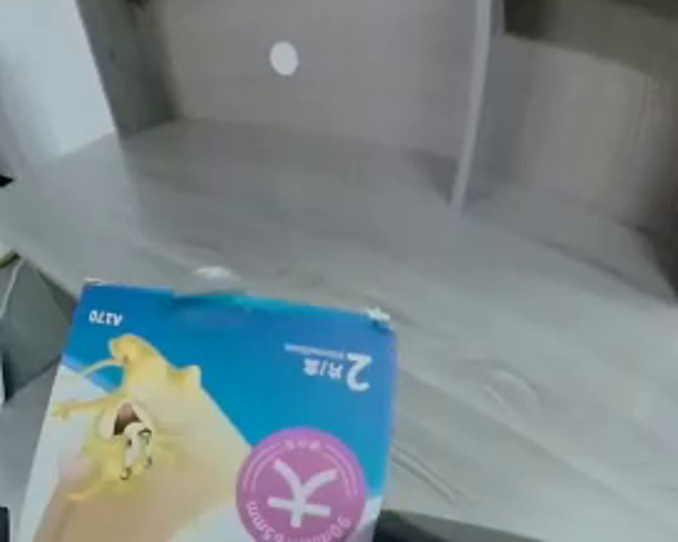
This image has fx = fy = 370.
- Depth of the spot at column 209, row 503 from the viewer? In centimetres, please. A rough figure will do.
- 7cm
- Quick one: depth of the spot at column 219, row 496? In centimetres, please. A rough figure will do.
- 7cm
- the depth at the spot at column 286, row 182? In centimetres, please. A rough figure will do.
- 47cm
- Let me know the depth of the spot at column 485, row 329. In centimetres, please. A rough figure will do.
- 30cm
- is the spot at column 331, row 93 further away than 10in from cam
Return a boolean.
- true
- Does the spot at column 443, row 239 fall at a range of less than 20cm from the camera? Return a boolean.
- false
